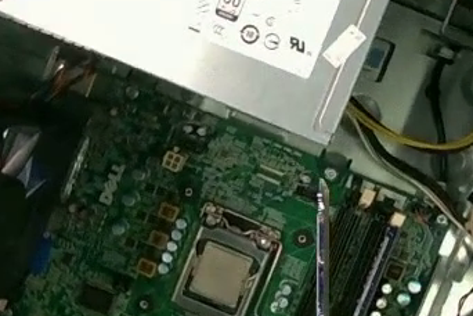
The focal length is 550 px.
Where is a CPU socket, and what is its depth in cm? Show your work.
Position in the image: (227, 262)
Edge pixels: (187, 259), (255, 291)
Size in the image = √((255 − 187)² + (291 − 259)²) = 75 px
Actual size ≈ 4.5 cm
Distance = focal length × actual size ÷ size in the image = 550 × 4.5 ÷ 75 = 33.0 cm
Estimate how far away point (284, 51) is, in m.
0.193
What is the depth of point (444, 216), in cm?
33.0
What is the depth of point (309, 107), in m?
0.193
